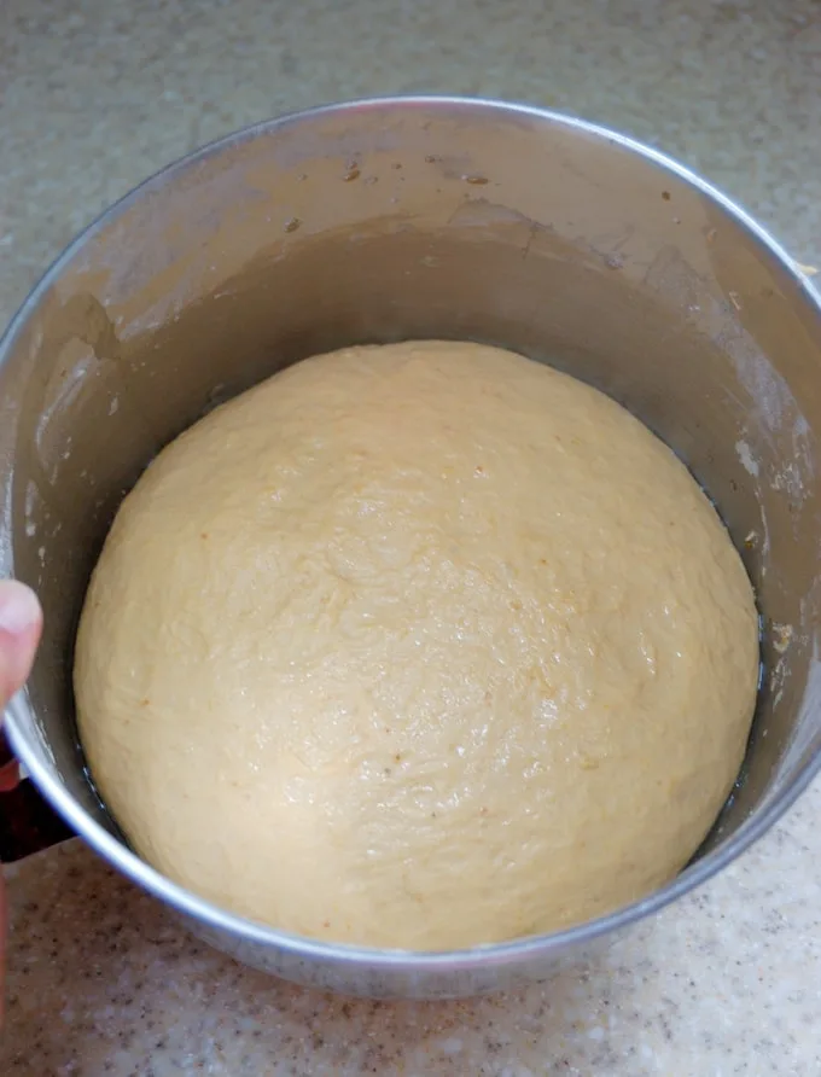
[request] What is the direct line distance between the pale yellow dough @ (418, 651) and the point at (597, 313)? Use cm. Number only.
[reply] 12.9
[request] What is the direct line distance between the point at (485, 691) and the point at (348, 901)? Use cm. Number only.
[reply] 6.9
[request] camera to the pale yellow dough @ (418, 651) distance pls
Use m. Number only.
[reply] 0.451
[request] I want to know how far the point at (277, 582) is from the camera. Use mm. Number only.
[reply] 461
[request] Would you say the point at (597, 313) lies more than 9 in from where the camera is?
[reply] Yep
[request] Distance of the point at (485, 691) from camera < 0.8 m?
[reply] Yep
